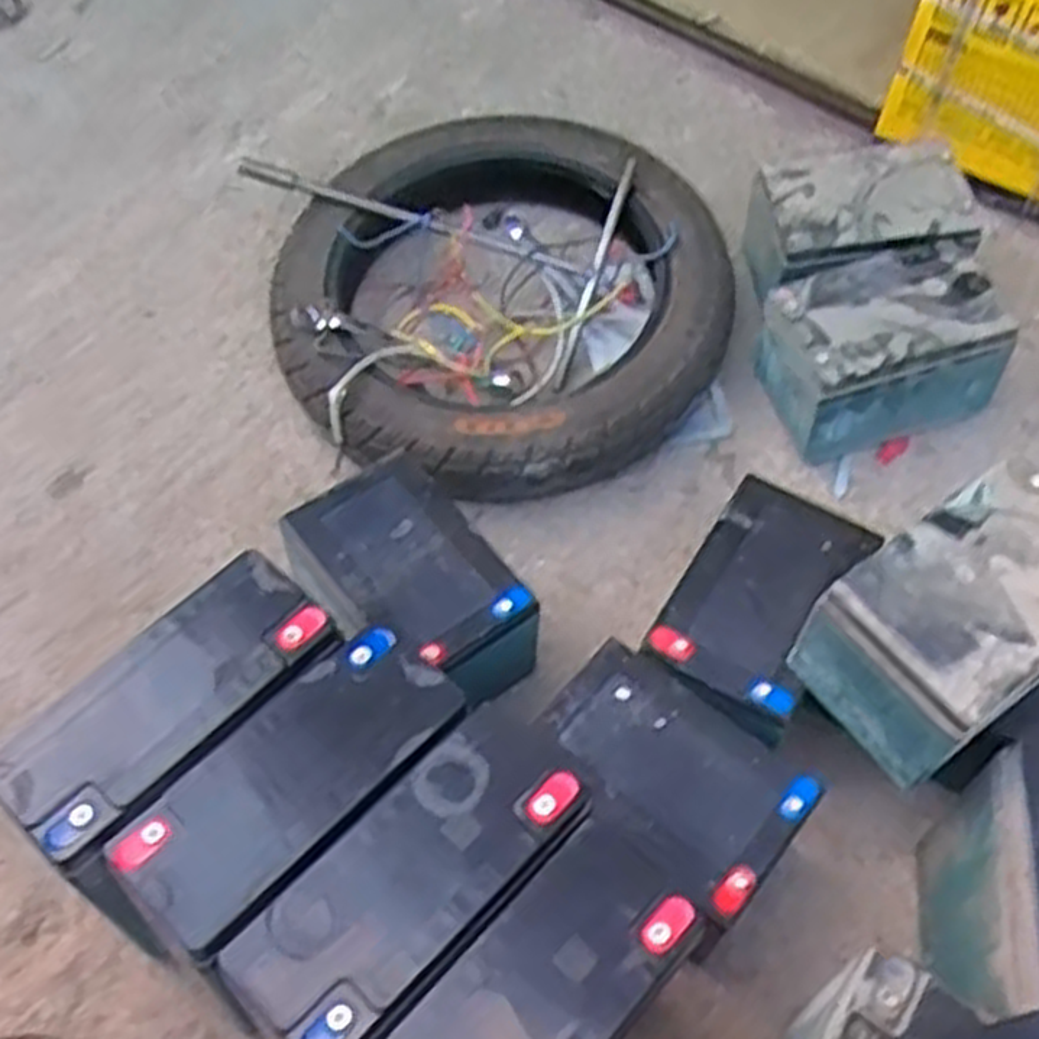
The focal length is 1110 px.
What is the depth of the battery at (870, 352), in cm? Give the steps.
Opposite edges: (767, 394), (1013, 317)
Actual size ≈ 18.9 cm
Apparent size = √((1013 − 767)² + (394 − 317)²) = 258 px
Distance from the camera = focal length × actual size / apparent size = 1110 × 18.9 / 258 = 81.3 cm
